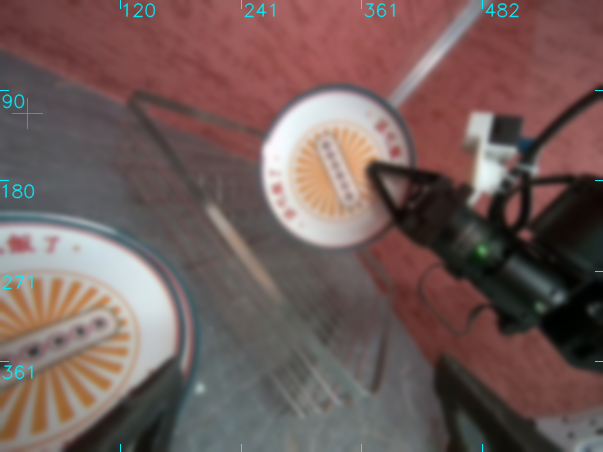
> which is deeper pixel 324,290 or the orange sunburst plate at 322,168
Pixel 324,290.
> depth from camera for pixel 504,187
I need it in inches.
9.4 inches.
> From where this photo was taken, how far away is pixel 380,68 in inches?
28.9 inches.
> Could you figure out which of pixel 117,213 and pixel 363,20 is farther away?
Pixel 363,20.
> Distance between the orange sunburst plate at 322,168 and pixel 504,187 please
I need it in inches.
7.3 inches.
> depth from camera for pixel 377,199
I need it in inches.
11.6 inches.
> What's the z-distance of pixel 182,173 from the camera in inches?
10.3 inches.
